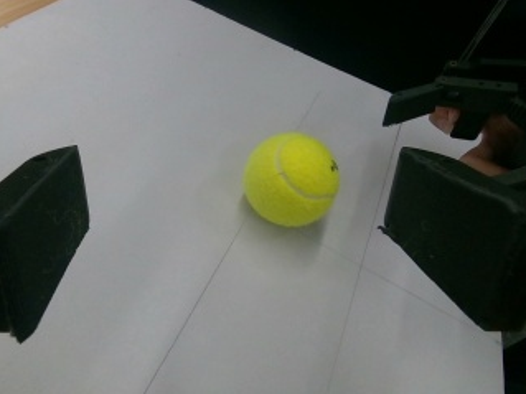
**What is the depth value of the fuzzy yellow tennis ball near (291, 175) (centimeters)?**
Close to 23.0 centimeters.

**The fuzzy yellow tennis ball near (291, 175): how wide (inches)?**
It's about 2.5 inches across.

